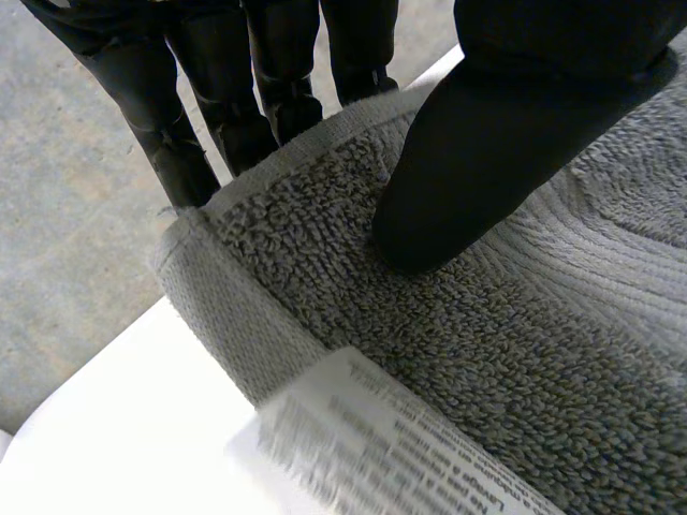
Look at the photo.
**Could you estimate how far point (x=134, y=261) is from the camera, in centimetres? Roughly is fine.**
approx. 50 centimetres

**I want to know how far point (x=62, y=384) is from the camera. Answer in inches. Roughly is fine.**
approx. 20 inches

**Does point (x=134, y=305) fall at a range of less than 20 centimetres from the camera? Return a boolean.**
false

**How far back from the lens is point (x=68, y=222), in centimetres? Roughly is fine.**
approx. 46 centimetres

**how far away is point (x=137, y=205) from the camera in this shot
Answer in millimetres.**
approx. 489 millimetres

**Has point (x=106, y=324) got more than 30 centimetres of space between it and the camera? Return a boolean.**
true

